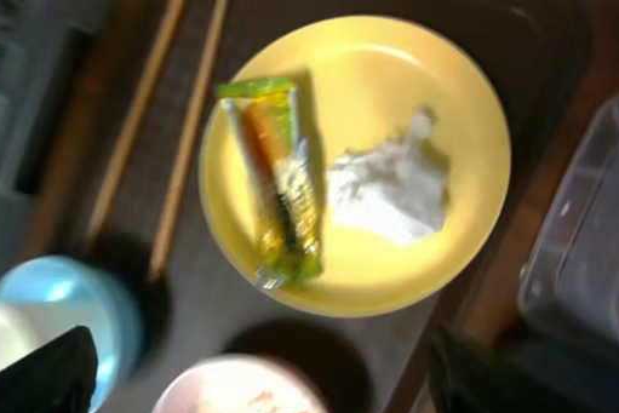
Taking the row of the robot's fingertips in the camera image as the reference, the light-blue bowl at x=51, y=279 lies above it.
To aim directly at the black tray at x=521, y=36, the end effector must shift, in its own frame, up.
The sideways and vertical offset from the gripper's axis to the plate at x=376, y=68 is 3.1 in to the right and 2.1 in up.
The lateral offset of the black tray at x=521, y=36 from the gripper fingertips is 6.3 in to the right.
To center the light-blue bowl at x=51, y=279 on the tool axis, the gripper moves 5.9 in to the left and 3.6 in down.
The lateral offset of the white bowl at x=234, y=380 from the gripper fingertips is 0.5 in to the left.
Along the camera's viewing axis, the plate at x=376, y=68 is 10.1 in out.
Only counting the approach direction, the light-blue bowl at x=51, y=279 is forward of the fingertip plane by 6.8 in.
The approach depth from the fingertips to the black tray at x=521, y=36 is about 7.3 in.
